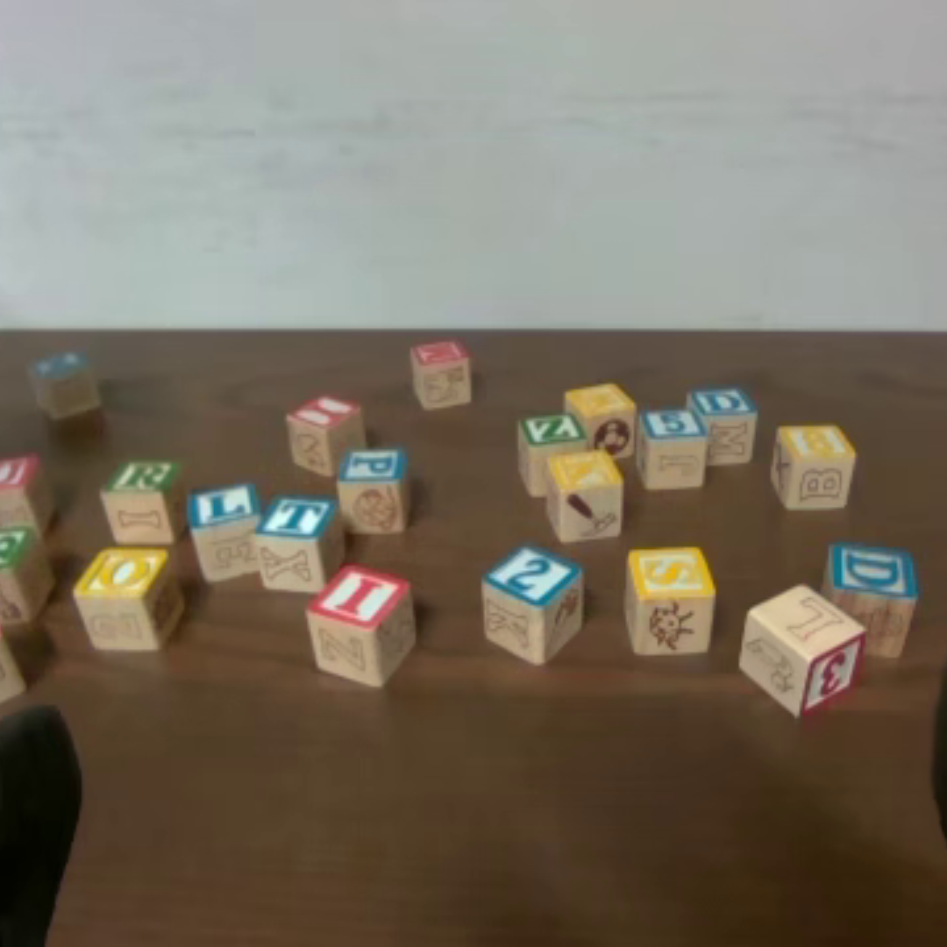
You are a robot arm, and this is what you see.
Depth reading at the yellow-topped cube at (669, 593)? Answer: Roughly 32.1cm
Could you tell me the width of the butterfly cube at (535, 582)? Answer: Roughly 4.2cm
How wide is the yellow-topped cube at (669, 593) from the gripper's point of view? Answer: Roughly 3.2cm
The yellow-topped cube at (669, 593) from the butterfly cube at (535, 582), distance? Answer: Roughly 5.1cm
